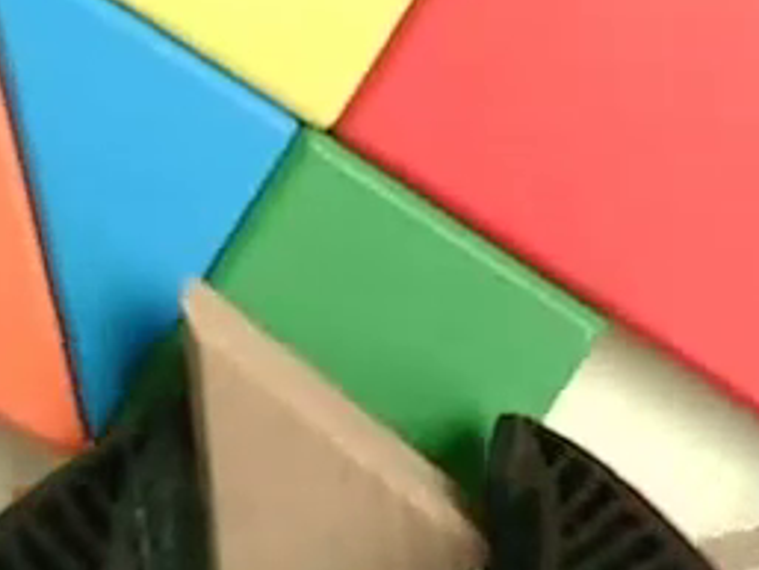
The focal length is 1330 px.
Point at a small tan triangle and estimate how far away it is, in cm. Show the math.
Location: (344, 541)
Edges: (213, 541), (460, 516)
Size in the image = √((460 - 213)² + (541 - 516)²) = 248 px
True size ≈ 2.1 cm
Depth = focal length × true size / size in the image = 1330 × 2.1 / 248 = 11.3 cm
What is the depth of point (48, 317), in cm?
11.7
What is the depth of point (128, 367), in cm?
11.9
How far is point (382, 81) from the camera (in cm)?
11.9
